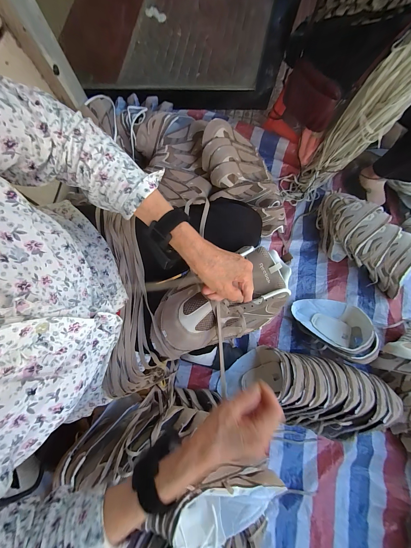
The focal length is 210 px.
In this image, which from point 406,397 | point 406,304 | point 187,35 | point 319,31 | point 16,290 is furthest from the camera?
point 187,35

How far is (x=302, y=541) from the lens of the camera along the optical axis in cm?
69.8

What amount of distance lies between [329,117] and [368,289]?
65.9 centimetres

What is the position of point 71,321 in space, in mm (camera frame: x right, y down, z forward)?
(-153, 54, 242)

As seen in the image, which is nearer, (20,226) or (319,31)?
(20,226)

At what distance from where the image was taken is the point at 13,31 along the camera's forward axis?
51.6 cm

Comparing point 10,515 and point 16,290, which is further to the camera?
point 10,515

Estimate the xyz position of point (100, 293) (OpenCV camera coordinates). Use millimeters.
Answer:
(-149, 28, 300)

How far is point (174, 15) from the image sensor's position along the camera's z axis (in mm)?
1135

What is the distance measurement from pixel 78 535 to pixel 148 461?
88mm

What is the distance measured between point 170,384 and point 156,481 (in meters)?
0.393

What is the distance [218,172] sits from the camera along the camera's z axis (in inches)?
28.00

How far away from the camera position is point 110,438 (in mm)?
534

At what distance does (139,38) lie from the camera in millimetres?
1048

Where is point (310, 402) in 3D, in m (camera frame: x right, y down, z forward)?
(0.297, 0.363, 0.599)

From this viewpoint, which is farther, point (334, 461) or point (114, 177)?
point (334, 461)

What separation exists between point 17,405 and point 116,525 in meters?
0.175

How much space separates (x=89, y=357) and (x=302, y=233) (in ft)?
2.898

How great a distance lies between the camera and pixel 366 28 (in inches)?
21.26

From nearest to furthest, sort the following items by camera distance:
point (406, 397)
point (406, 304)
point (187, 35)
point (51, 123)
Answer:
point (51, 123)
point (406, 397)
point (406, 304)
point (187, 35)

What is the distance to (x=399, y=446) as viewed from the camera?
2.506ft

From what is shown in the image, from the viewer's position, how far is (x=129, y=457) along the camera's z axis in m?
0.466

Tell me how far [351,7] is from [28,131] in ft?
2.629
